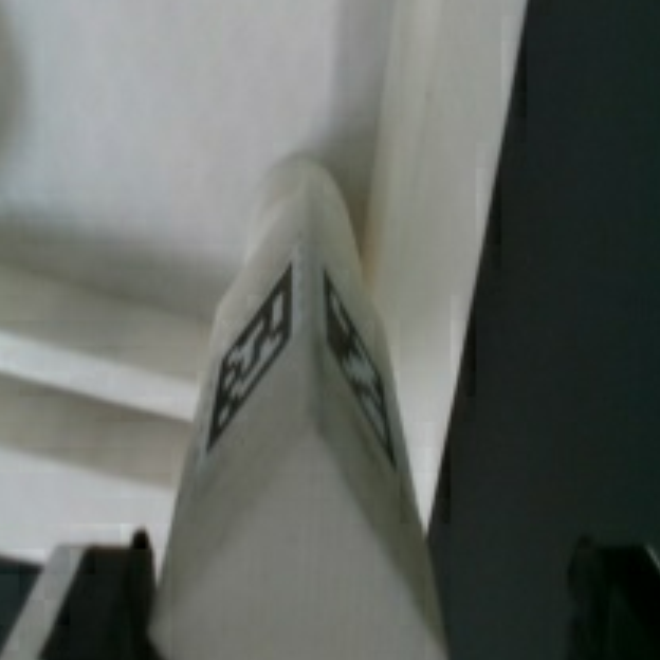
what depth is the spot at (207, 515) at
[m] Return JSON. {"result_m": 0.074}
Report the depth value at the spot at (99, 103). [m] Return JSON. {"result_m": 0.143}
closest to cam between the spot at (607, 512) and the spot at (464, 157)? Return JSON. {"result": "spot at (464, 157)"}
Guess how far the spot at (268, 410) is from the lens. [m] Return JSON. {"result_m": 0.076}
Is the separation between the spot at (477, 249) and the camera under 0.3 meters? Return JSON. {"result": true}
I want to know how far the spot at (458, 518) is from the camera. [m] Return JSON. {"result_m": 0.186}
